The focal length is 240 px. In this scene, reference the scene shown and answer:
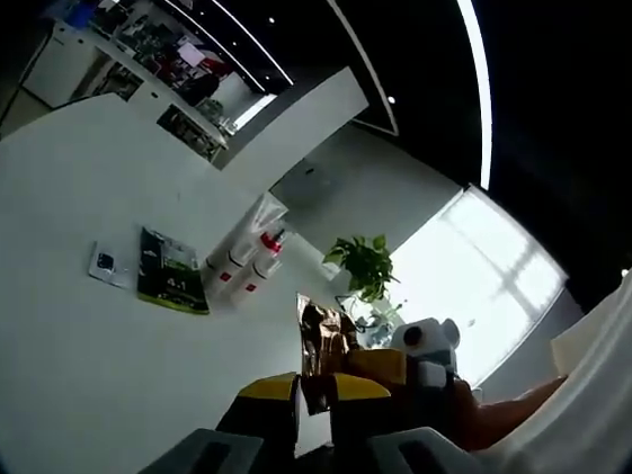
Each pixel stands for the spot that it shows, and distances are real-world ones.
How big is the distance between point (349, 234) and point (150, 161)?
251.6 centimetres

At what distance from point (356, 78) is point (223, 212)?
2868 mm

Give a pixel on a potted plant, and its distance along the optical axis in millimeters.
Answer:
(365, 266), 1131 millimeters

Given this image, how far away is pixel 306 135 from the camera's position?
2.771 m

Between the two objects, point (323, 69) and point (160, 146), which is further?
point (323, 69)

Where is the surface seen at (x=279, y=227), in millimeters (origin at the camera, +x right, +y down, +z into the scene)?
(-61, -16, 401)

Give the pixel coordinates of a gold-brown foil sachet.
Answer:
(325, 331)

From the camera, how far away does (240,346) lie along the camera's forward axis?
31.8 centimetres

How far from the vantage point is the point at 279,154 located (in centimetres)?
277.1

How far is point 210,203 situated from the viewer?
66.2 cm

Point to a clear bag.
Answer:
(268, 214)

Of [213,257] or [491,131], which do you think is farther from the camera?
[491,131]

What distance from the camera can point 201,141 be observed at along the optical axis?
3.228 meters

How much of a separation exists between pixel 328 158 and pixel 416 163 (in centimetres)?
134.2

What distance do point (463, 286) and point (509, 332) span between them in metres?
0.729

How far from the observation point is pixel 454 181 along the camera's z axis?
101.33 inches

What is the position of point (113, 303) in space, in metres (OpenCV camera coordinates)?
(-0.221, 0.064, 0.181)

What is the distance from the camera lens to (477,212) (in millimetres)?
2305

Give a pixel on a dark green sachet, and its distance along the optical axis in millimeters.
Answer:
(172,273), 306 millimeters

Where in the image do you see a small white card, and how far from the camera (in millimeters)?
(107,264), 205 millimeters

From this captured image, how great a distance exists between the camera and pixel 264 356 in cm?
34.4

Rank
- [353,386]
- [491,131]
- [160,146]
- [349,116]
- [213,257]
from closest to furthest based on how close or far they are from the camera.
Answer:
1. [353,386]
2. [213,257]
3. [160,146]
4. [491,131]
5. [349,116]

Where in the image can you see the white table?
(64, 352)
